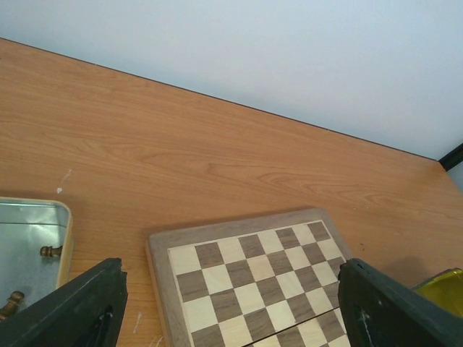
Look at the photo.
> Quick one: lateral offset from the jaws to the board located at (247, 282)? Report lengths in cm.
1.8 cm right.
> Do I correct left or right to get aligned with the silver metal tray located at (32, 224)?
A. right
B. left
B. left
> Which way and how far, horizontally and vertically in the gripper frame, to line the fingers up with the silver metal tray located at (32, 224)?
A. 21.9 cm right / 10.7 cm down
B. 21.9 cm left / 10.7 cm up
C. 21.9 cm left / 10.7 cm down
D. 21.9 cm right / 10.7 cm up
C. 21.9 cm left / 10.7 cm down
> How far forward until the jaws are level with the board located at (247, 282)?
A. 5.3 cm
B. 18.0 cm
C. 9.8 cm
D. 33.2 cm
B. 18.0 cm
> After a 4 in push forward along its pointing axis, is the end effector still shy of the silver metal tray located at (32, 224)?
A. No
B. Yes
B. Yes
